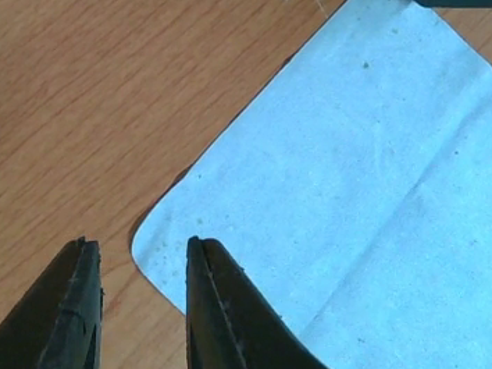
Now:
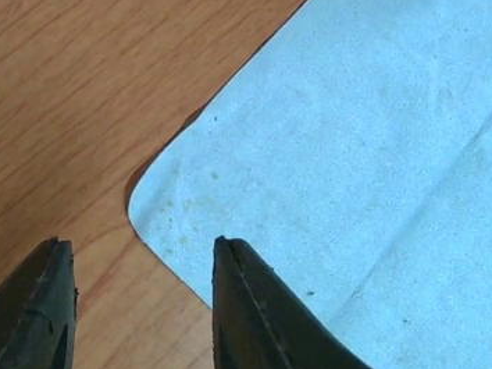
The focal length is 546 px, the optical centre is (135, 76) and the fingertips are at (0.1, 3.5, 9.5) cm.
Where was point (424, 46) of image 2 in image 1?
[369, 113]
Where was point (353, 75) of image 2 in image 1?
[311, 139]
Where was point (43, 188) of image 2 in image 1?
[66, 233]
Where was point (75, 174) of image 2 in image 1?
[90, 222]
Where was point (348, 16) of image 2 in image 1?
[305, 91]
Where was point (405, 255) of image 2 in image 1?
[357, 285]
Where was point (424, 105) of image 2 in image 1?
[370, 161]
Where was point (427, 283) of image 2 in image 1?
[377, 308]
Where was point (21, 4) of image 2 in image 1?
[47, 91]
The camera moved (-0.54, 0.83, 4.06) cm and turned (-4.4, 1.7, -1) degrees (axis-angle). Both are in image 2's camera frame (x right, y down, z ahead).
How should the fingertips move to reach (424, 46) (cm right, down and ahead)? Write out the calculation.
Match in image 1: (369, 113)
Lens distortion: small
With the camera's turn undone = (369, 113) rotated by (4.4, -1.7, 1) degrees = (349, 75)
Shift in x = 349 − 424 = -75 px
Pixels from centre = 349 − 135 = 214 px
Depth = (focal length × move right − pixels from centre × move ahead) ÷ shift = (546 × (-0.54) − 214 × 4.06) ÷ (-75) = (-294.84 − 868.84) ÷ (-75) = -1163.68 ÷ (-75) = 15.5 cm
Right of the camera = (x − centre x) × depth ÷ focal length = (424 − 135) × 15.5 ÷ 546 = 8.2 cm
Down from the camera = (y − centre y) × depth ÷ focal length = (46 − 76) × 15.5 ÷ 546 = -0.9 cm
From the fingertips = (right, down, depth) − fingertips = (8.2, -0.9, 15.5) − (0.1, 3.5, 9.5) = (8.1, -4.4, 6.0) cm
Between the fingers? no
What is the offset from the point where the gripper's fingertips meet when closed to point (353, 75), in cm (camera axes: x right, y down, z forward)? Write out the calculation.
Match in image 1: (311, 139)
Lens distortion: small
With the camera's turn undone = (311, 139) rotated by (4.4, -1.7, 1) degrees = (292, 99)
Shift in x = 292 − 353 = -61 px
Pixels from centre = 292 − 135 = 157 px
Depth = (focal length × move right − pixels from centre × move ahead) ÷ shift = (546 × (-0.54) − 157 × 4.06) ÷ (-61) = (-294.84 − 637.42) ÷ (-61) = -932.26 ÷ (-61) = 15.3 cm
Right of the camera = (x − centre x) × depth ÷ focal length = (353 − 135) × 15.3 ÷ 546 = 6.1 cm
Down from the camera = (y − centre y) × depth ÷ focal length = (75 − 76) × 15.3 ÷ 546 = 0.0 cm
From the fingertips = (right, down, depth) − fingertips = (6.1, 0.0, 15.3) − (0.1, 3.5, 9.5) = (6.0, -3.5, 5.8) cm
Between the fingers? no
